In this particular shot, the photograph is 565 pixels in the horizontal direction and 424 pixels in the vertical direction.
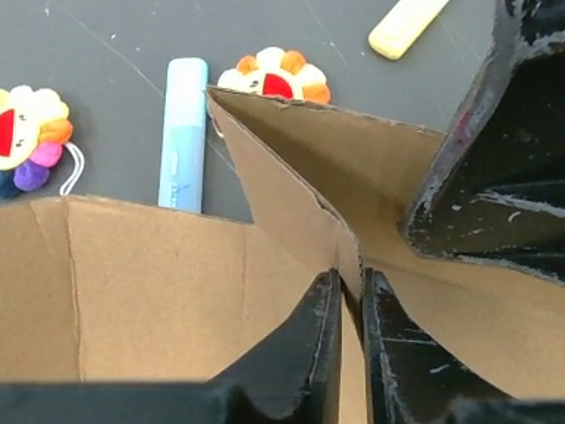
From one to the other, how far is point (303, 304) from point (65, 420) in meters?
0.085

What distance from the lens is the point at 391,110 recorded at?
1.098 feet

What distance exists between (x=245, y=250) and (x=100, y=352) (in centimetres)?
7.3

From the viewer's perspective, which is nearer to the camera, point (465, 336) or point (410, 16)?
point (465, 336)

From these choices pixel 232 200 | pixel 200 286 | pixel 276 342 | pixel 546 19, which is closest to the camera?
pixel 546 19

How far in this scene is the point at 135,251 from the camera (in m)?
0.200

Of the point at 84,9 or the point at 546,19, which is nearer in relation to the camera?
the point at 546,19

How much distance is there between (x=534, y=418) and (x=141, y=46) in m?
0.381

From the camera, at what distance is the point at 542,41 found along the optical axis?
6.8 centimetres

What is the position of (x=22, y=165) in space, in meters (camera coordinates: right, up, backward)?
(-0.146, 0.027, -0.342)

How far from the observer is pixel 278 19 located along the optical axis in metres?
0.371

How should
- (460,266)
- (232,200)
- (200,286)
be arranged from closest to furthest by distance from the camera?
(460,266), (200,286), (232,200)

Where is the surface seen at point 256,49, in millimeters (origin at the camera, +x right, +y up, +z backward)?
(-16, 102, -365)

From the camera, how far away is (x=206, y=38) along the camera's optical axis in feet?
1.225

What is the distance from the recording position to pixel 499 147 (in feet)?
0.322

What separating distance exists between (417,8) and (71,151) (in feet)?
0.729

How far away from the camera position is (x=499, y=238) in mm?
121

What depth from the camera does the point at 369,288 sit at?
12.9 cm

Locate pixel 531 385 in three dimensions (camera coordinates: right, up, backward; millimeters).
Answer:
(74, -52, -163)

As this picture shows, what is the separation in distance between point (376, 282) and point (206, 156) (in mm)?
224

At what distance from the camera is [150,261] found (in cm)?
20.0

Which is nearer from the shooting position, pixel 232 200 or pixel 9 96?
pixel 232 200

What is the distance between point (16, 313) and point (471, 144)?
0.549 ft
